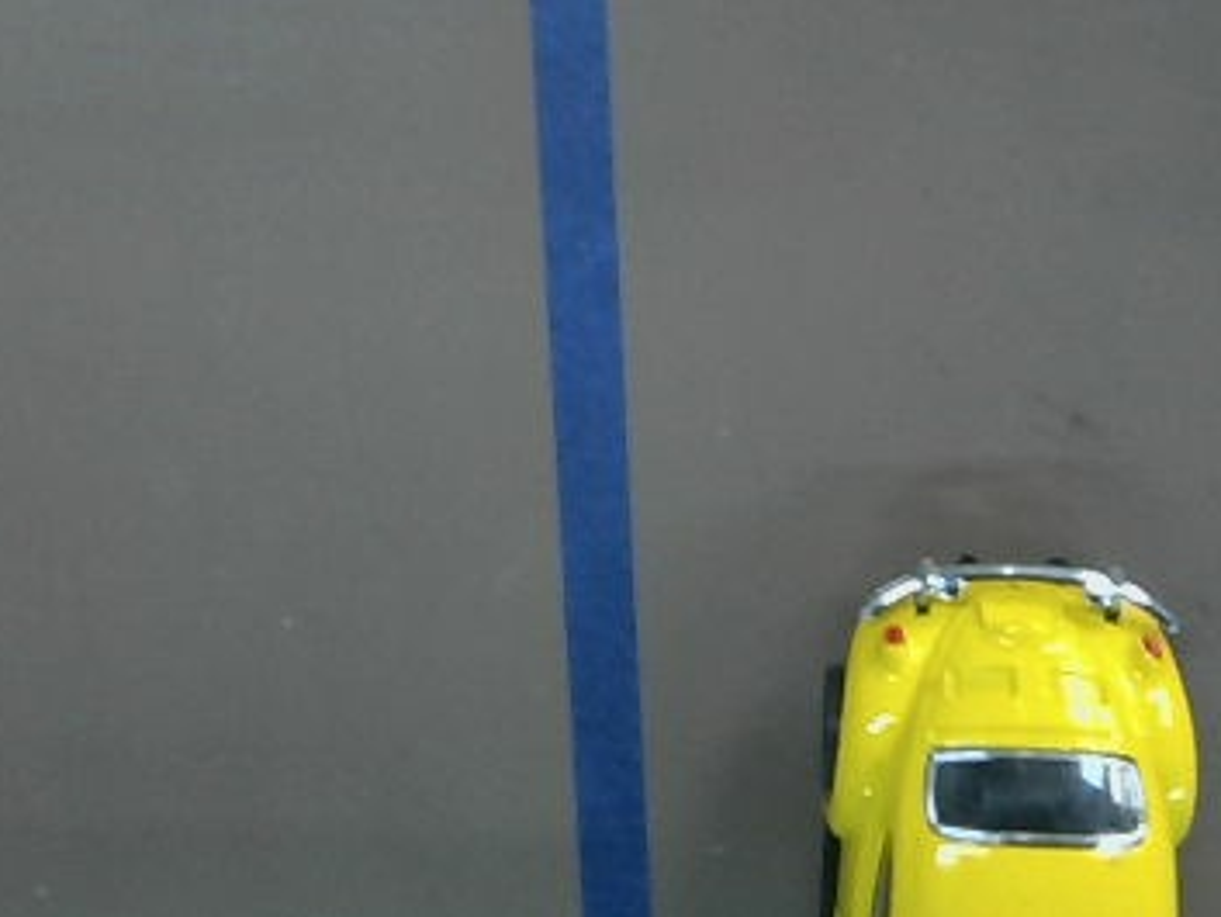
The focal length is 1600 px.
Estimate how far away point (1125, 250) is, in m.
0.215
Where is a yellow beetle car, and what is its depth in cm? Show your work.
Pixel: (1008, 700)
Edges: (828, 880), (1174, 897)
Size in pixels = sqrt((1174 - 828)**2 + (897 - 880)**2) = 346 px
Actual size ~ 4.4 cm
Distance from the camera = focal length * actual size / size in pixels = 1600 * 4.4 / 346 = 20.3 cm
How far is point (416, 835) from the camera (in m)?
0.231
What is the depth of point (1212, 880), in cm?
22.8
